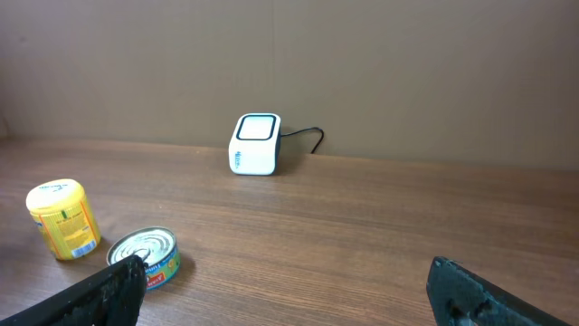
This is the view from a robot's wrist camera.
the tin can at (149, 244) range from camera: 34.0 cm
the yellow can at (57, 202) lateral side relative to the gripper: Left
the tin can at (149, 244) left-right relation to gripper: Left
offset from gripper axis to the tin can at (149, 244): Left by 16.1 cm / down by 15.7 cm
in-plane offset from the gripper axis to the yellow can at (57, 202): Left by 26.7 cm / down by 11.1 cm
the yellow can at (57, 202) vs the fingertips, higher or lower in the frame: Higher
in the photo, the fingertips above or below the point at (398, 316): Above
